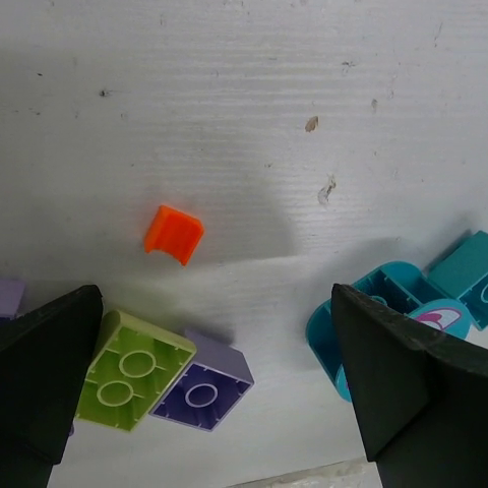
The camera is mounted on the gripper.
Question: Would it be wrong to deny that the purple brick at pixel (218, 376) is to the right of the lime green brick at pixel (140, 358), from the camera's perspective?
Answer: yes

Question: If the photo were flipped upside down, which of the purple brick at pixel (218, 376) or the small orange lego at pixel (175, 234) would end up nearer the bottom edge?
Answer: the small orange lego

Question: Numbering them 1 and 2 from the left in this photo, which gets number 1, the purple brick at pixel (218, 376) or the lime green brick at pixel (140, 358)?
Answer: the lime green brick

